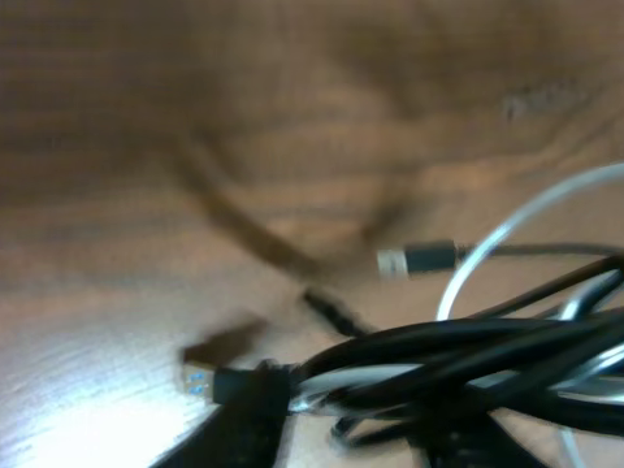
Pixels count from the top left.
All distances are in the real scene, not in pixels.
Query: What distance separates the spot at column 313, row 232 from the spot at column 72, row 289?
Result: About 9.2 centimeters.
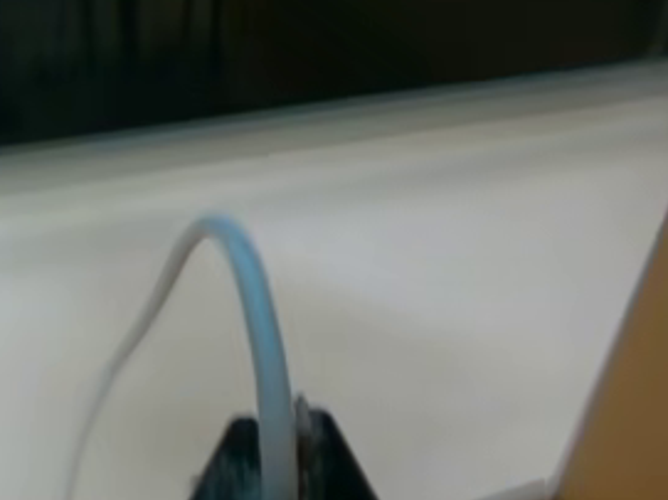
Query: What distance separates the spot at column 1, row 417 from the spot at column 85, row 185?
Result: About 14.0 centimeters.
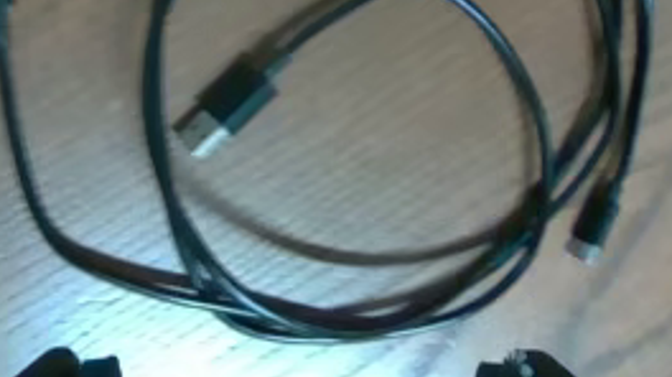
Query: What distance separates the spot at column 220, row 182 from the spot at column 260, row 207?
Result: About 1.6 centimeters.
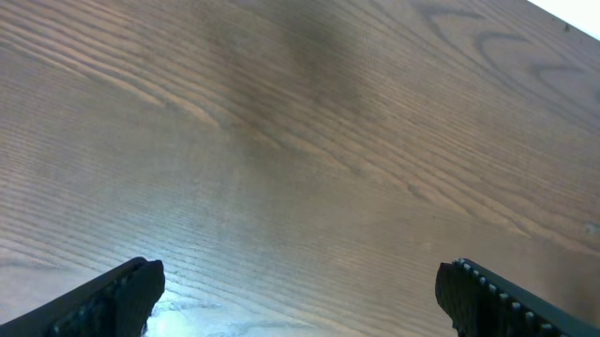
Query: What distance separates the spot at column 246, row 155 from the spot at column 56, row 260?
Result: About 20.8 centimeters.
